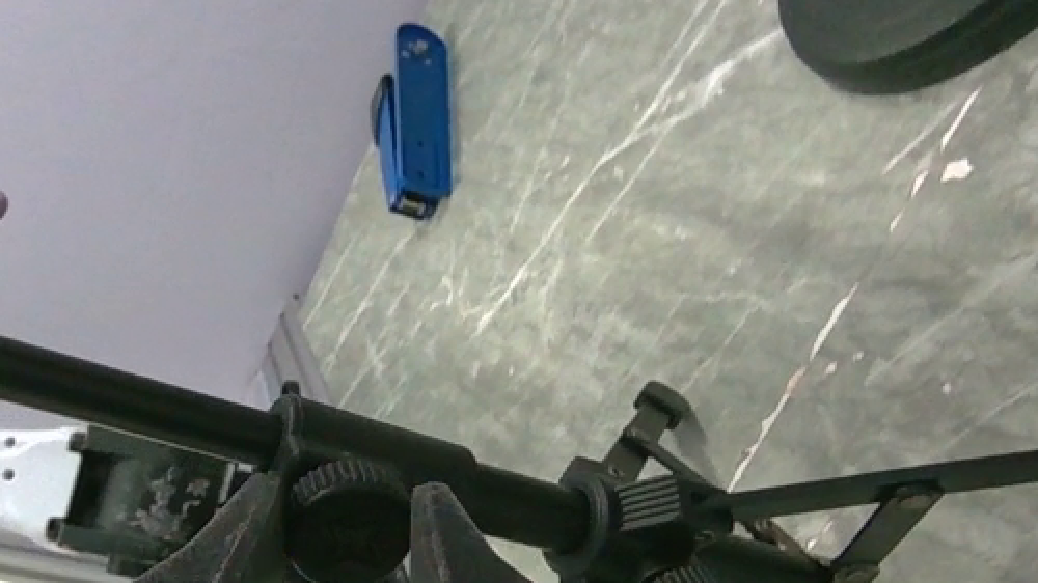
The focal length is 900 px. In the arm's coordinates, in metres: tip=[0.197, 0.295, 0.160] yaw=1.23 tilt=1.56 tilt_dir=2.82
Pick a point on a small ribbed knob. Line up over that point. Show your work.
Small ribbed knob: pixel (349, 515)
Where the gripper would land: (355, 498)
Error right in the picture ≈ 0.002 m
Error up in the picture ≈ -0.006 m
Picture right, in the arm's axes = (cos(yaw), sin(yaw)) = (cos(1.23), sin(1.23)) = (0.334, 0.942)
Picture up, in the arm's axes = (-sin(yaw), cos(yaw)) = (-0.942, 0.334)
Move = error right × picture right + error up × picture up = 0.002 × (0.334, 0.942) + (-0.006) × (-0.942, 0.334) = (0.006, 0.000) m
New position = tip + move = (0.197, 0.295) + (0.006, 0.000) = (0.203, 0.295) m
Distance to move = √(0.006² + 0.000²) = 0.006 m
Lined up already (within 0.02 m)? 0.006 < 0.02, so yes
